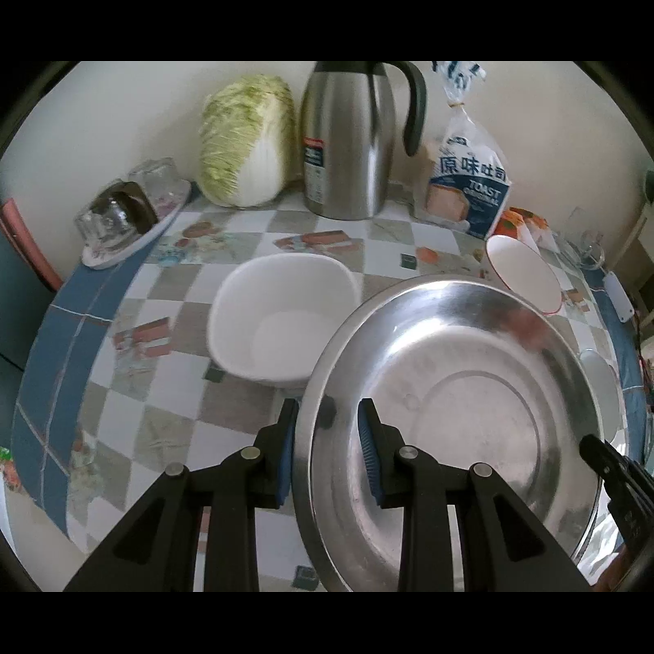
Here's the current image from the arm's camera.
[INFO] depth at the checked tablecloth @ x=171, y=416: 20 centimeters
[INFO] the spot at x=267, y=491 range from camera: 7 centimeters
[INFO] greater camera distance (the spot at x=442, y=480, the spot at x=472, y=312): the spot at x=472, y=312
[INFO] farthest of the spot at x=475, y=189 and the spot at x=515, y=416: the spot at x=475, y=189
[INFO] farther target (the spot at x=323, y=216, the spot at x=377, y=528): the spot at x=323, y=216
